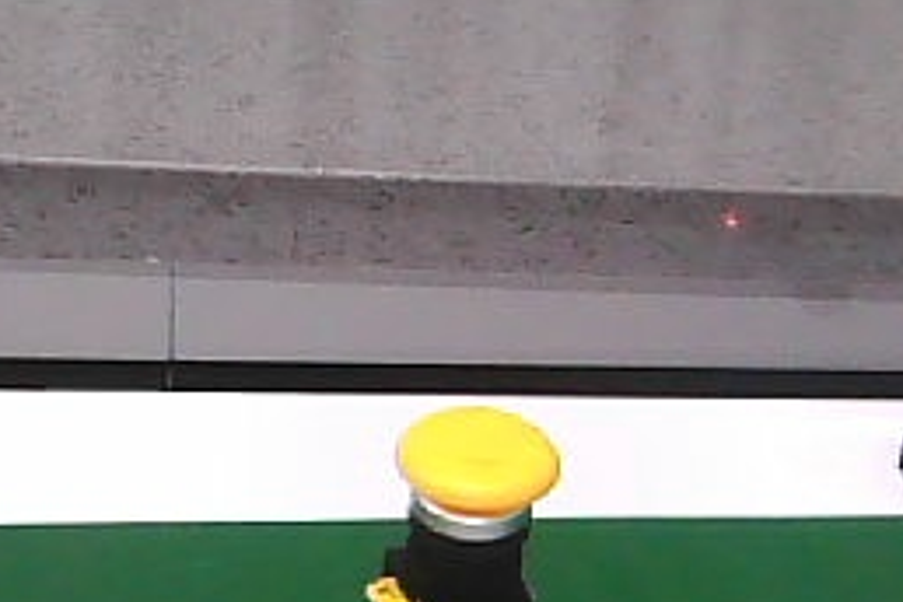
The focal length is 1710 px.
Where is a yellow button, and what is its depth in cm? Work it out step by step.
Position in the image: (477, 460)
Endpoints: (400, 462), (558, 462)
Span in the image = 558 - 400 = 158 px
Real span ≈ 3.7 cm
Distance from the camera = focal length · real span / span in the image = 1710 · 3.7 / 158 = 40.0 cm
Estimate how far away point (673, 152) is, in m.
0.65
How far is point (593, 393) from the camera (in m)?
0.69
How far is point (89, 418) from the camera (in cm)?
63.7
